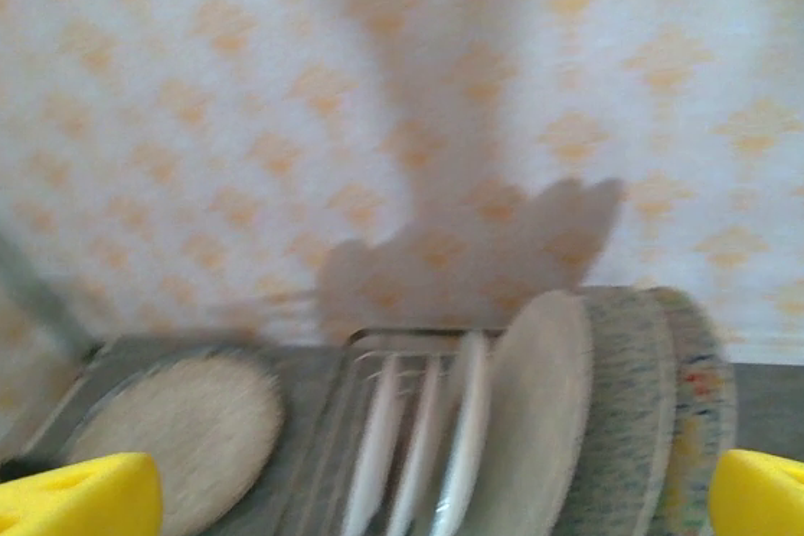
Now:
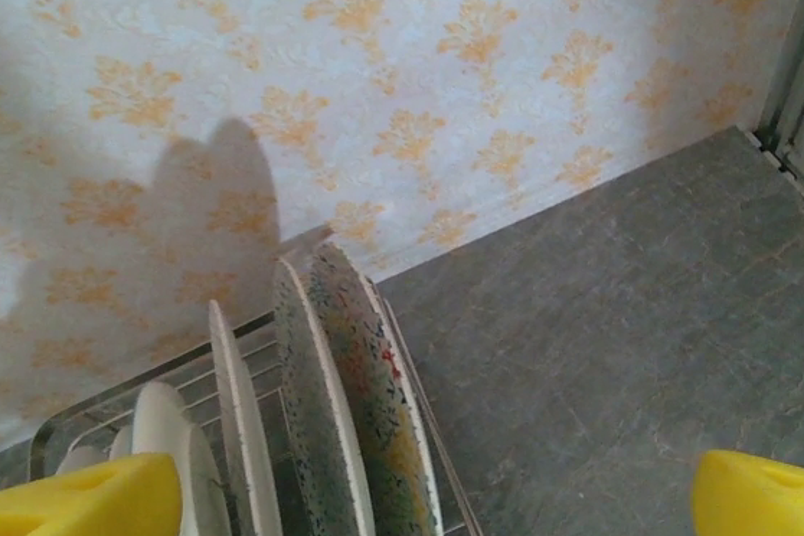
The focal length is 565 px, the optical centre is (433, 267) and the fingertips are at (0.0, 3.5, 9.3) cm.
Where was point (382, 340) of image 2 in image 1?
[692, 367]
